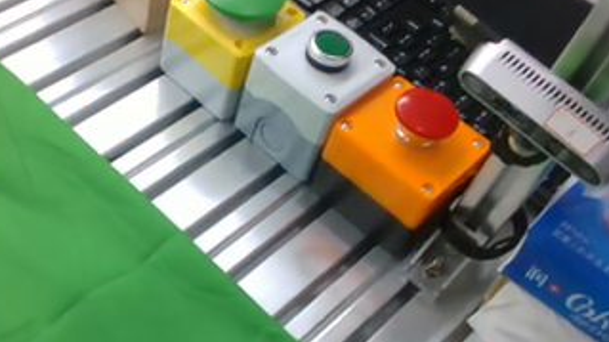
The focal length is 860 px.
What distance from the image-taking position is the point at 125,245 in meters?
0.521

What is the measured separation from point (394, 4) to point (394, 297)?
26.4cm

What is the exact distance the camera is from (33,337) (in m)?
0.470

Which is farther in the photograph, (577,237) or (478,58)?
(577,237)

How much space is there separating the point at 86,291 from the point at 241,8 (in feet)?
0.686

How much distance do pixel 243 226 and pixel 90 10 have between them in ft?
0.733

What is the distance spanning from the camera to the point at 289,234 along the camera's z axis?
0.568m

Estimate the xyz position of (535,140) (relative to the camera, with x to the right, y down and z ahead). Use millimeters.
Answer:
(109, -14, 431)

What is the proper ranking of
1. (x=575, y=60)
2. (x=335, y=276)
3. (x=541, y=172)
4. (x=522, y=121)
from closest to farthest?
(x=522, y=121) → (x=575, y=60) → (x=541, y=172) → (x=335, y=276)

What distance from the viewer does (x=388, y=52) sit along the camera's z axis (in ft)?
2.211

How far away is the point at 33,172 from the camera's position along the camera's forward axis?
21.11 inches

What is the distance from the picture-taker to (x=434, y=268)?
22.42 inches

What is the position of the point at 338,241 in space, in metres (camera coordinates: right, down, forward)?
(0.022, 0.047, 0.574)

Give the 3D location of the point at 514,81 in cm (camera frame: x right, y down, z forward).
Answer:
(9.7, -4.2, 42.3)

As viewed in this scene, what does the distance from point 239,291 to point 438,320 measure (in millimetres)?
129

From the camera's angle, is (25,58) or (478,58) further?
(25,58)

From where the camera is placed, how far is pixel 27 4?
2.098ft

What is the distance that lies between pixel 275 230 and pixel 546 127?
0.677 ft

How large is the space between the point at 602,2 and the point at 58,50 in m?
0.367

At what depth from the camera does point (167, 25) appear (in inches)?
23.53

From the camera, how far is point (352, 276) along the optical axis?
560mm

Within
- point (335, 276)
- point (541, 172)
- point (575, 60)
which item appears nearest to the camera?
point (575, 60)

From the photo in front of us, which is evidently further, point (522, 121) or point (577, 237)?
point (577, 237)
